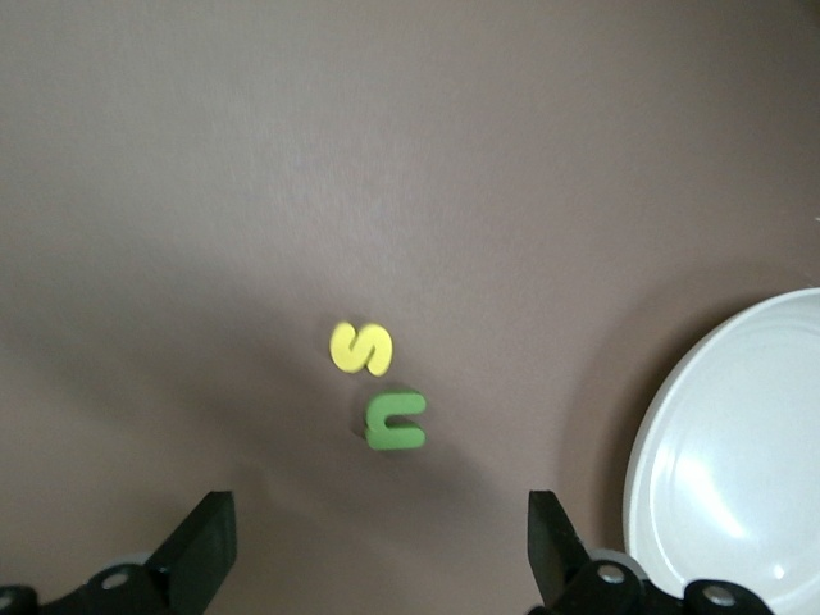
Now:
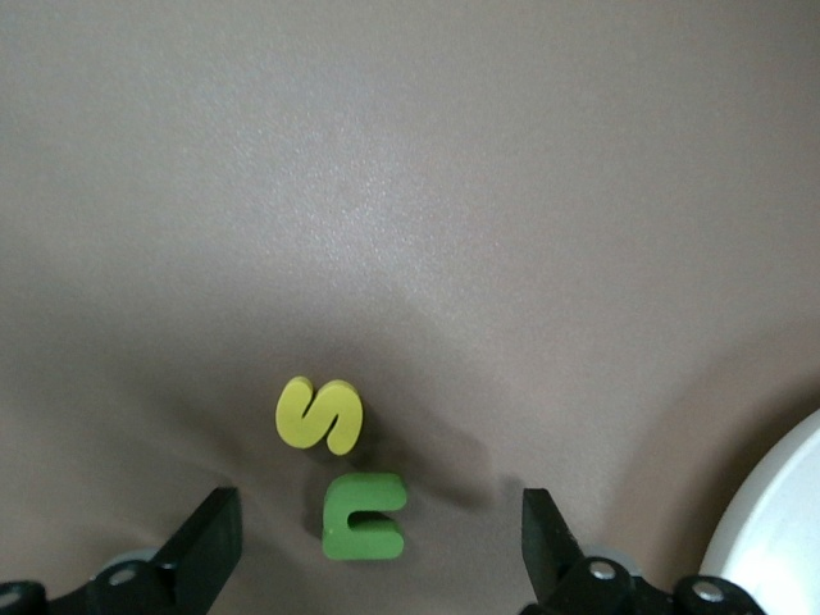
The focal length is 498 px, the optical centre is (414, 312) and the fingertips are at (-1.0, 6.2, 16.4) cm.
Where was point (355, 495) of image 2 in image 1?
[389, 403]
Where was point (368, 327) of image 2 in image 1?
[391, 284]
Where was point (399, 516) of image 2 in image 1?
[421, 417]
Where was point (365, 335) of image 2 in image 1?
[390, 290]
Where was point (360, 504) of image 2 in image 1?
[393, 409]
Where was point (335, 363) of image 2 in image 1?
[369, 311]
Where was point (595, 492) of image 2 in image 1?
[558, 398]
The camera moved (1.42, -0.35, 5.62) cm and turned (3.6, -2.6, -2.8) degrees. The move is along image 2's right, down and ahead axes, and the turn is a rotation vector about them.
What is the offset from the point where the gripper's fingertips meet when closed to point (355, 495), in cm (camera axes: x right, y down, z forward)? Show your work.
Match in image 1: (389, 403)
Lens distortion: small
With the camera's turn undone = (389, 403) rotated by (-3.6, 2.6, 2.8) degrees = (406, 435)
Parallax in y = 435 - 495 = -60 px
Pixels from centre = 435 - 312 = 123 px
Depth = (focal length × move down - pixels from centre × move ahead) / parallax = (498 × (-0.35) - 123 × 5.62) / (-60) = (-174.3 - 691.26) / (-60) = -865.56 / (-60) = 14.4 cm
Right of the camera = (x - centre x) × depth / focal length = (355 - 414) × 14.4 / 498 = -1.7 cm
Down from the camera = (y - centre y) × depth / focal length = (495 - 312) × 14.4 / 498 = 5.3 cm
From the fingertips = (right, down, depth) - fingertips = (-1.7, 5.3, 14.4) - (-1.0, 6.2, 16.4) = (-0.7, -0.9, -2.0) cm
Between the fingers? maybe
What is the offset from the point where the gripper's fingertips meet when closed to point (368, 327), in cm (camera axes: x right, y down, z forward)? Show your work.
Match in image 1: (391, 284)
Lens distortion: small
With the camera's turn undone = (391, 284) rotated by (-3.6, 2.6, 2.8) degrees = (414, 315)
Parallax in x = 414 - 368 = 46 px
Pixels from centre = 414 - 414 = 0 px
Depth = (focal length × move right - pixels from centre × move ahead) / parallax = (498 × 1.42 - 0 × 5.62) / 46 = (707.16 - 0) / 46 = 707.16 / 46 = 15.4 cm
Right of the camera = (x - centre x) × depth / focal length = (368 - 414) × 15.4 / 498 = -1.4 cm
Down from the camera = (y - centre y) × depth / focal length = (327 - 312) × 15.4 / 498 = 0.5 cm
From the fingertips = (right, down, depth) - fingertips = (-1.4, 0.5, 15.4) - (-1.0, 6.2, 16.4) = (-0.4, -5.7, -1.0) cm
Between the fingers? no
